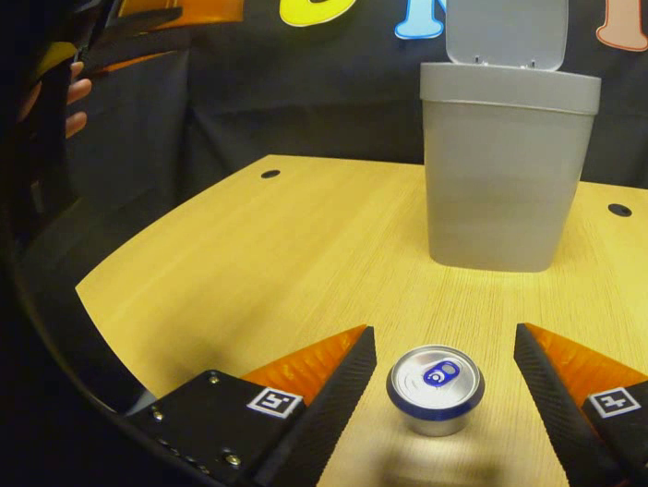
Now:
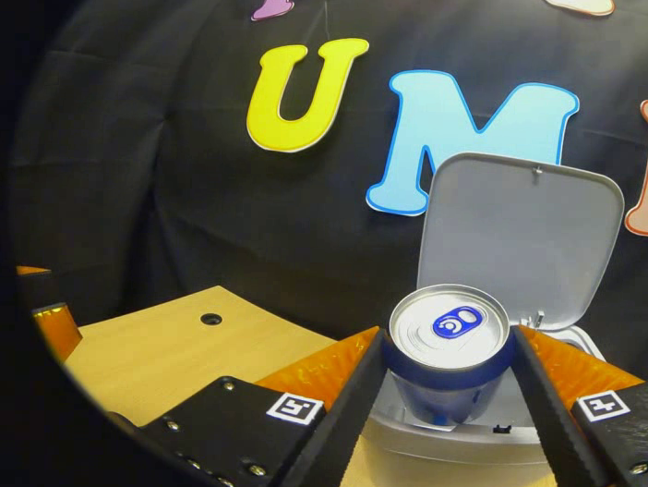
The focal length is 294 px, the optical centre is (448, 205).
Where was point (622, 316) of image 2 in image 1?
[615, 114]
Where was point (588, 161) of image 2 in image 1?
out of view
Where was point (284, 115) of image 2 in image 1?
[315, 0]
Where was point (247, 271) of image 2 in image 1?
[297, 129]
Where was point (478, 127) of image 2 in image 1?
out of view
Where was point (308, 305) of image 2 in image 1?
[356, 139]
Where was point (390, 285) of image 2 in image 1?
hidden
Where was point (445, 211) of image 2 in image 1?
[460, 5]
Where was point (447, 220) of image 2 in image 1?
[462, 10]
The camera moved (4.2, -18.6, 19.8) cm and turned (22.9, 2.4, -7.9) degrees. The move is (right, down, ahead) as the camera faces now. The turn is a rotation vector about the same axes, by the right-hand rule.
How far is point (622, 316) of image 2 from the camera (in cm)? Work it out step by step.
Match in image 1: (615, 114)
Lens distortion: too large to triangulate
Estimated depth: about 49.3 cm
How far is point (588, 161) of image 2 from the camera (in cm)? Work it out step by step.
Match in image 1: out of view, so can't triangulate
Estimated depth: about 45.8 cm
